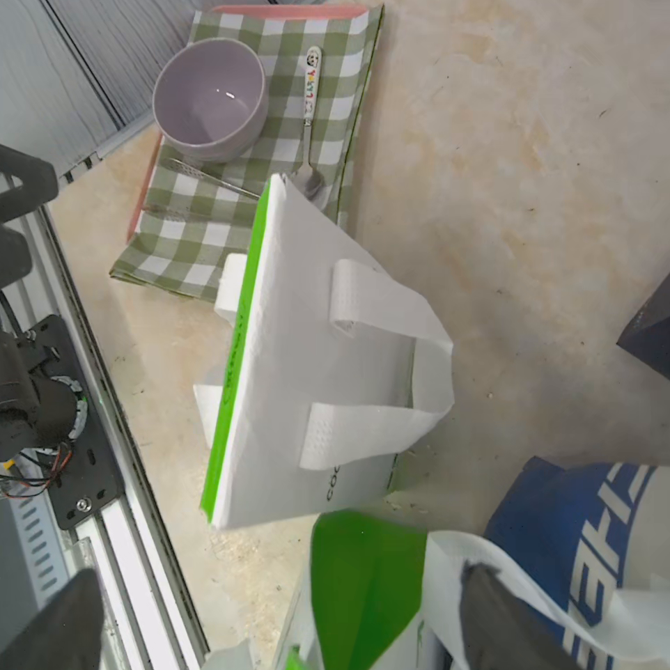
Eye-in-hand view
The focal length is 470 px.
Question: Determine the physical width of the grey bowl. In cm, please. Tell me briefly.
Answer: Maybe 11.3cm.

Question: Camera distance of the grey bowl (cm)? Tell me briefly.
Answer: Somewhere near 48.4cm.

